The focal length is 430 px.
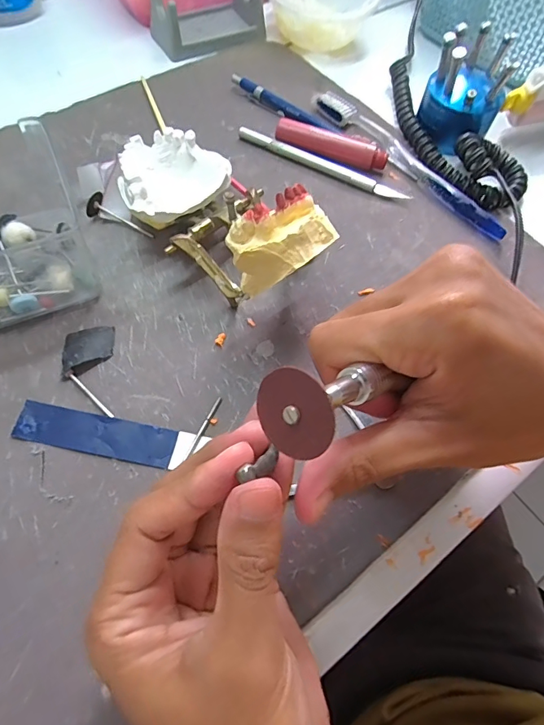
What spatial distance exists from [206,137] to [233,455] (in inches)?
11.43

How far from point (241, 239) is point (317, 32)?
0.982ft

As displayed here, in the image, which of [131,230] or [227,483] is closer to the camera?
[227,483]

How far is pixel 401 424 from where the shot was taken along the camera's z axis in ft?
0.510

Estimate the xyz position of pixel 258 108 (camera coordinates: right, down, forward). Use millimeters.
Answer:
(-11, -212, 359)

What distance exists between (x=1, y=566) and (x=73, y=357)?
106 mm

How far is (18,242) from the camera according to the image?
0.262 m

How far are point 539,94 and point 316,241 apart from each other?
26.4cm

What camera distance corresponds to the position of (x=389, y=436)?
0.153 m

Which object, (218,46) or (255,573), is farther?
(218,46)

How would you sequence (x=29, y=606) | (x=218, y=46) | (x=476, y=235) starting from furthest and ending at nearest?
(x=218, y=46) > (x=476, y=235) > (x=29, y=606)

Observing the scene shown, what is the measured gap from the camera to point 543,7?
33.6 centimetres

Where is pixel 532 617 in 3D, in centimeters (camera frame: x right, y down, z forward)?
(27.2, 26.5, 44.8)

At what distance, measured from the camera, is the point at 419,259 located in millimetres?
295

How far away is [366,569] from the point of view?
20.8cm

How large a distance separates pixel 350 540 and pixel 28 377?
19.5 cm

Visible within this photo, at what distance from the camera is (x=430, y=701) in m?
0.376

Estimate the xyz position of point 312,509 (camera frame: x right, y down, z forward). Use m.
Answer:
(0.013, 0.047, 0.138)

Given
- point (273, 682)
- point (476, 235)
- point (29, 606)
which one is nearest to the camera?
point (273, 682)

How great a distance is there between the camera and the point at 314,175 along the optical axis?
325 mm

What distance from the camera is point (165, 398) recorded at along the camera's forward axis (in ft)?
0.787

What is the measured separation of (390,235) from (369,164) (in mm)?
63

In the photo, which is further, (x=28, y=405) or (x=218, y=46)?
(x=218, y=46)
